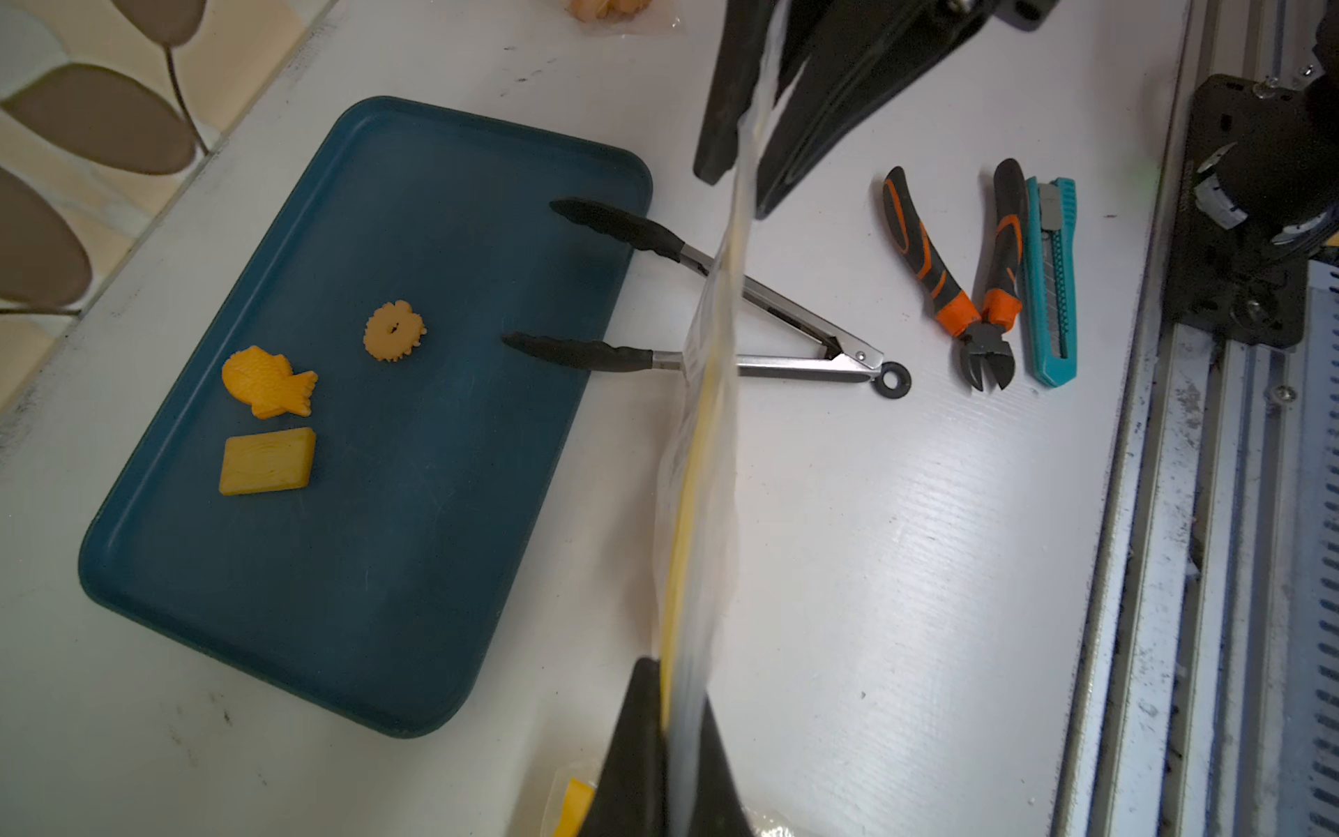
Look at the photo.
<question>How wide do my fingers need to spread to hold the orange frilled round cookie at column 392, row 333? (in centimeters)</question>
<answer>Roughly 3.9 cm.</answer>
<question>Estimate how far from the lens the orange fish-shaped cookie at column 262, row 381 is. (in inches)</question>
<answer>Roughly 12.1 in.</answer>
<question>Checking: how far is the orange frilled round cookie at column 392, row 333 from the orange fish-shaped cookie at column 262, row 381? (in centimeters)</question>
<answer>Roughly 8.5 cm.</answer>
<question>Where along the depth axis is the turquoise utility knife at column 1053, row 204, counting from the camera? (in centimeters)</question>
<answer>Roughly 31.4 cm.</answer>
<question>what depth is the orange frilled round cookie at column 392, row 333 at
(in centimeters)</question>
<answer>Roughly 32.3 cm.</answer>
